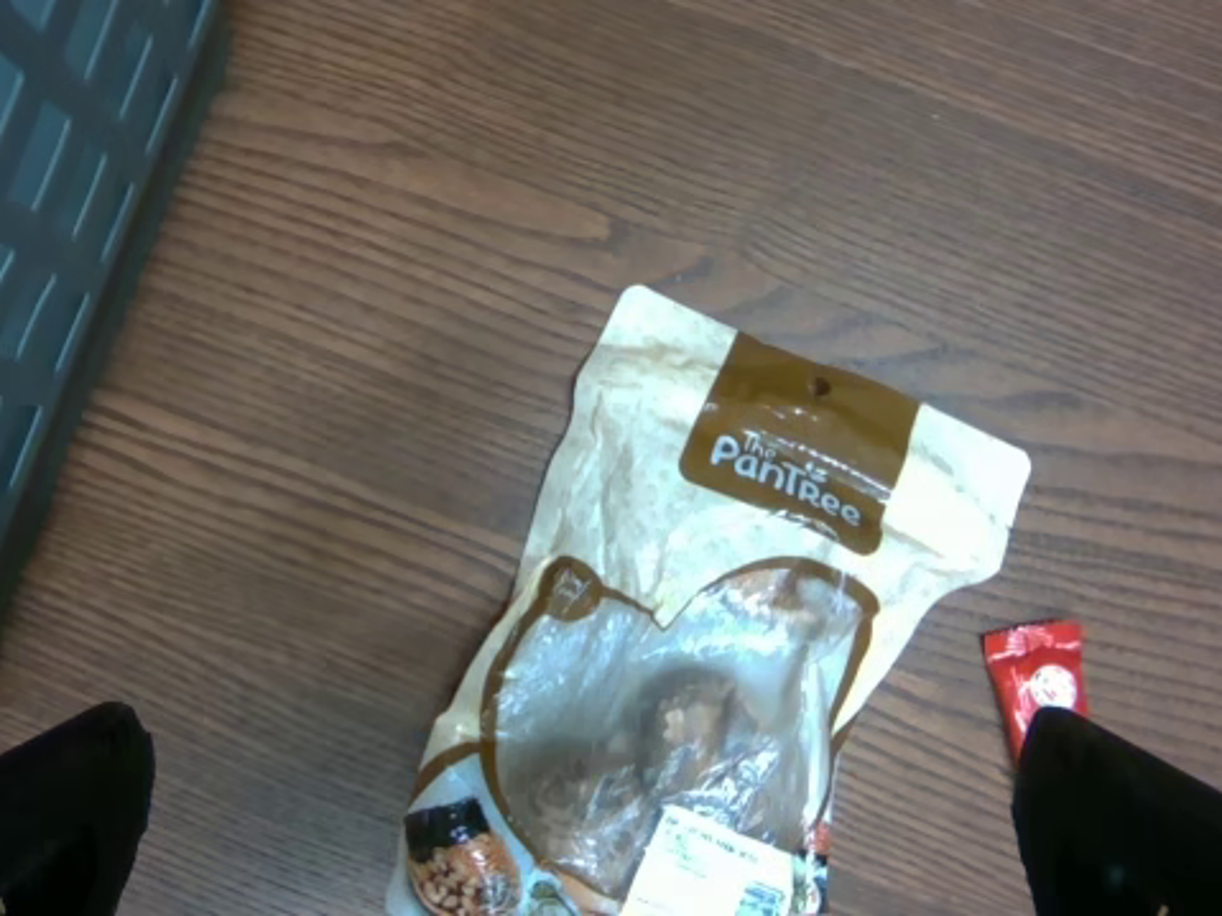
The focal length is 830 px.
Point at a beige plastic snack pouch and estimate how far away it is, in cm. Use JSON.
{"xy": [771, 503], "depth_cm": 26.7}
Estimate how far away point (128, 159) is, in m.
0.242
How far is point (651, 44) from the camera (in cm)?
31.3
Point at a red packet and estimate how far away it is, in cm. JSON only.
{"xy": [1034, 651], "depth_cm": 29.3}
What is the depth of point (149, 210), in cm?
27.5
